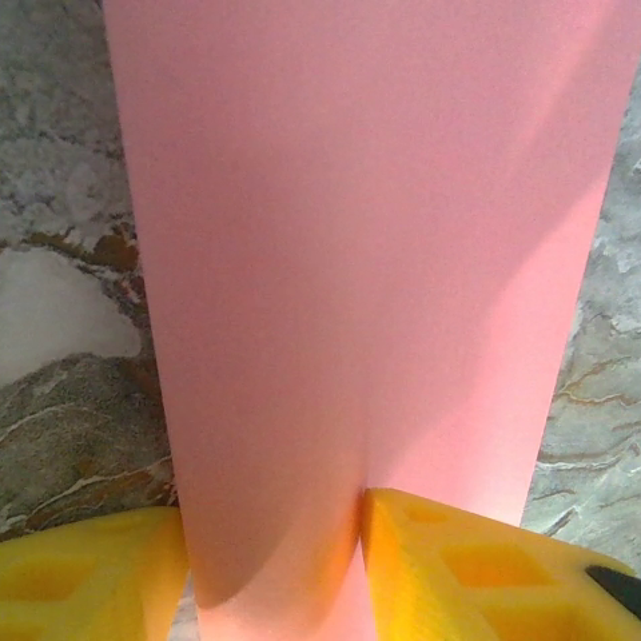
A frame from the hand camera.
**Does reaching the pink sheet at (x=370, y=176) mean moving the hand left or right?
A. right B. left**
A

**Along the approach direction, how far must the gripper still advance to reach the pink sheet?**
0.5 centimeters

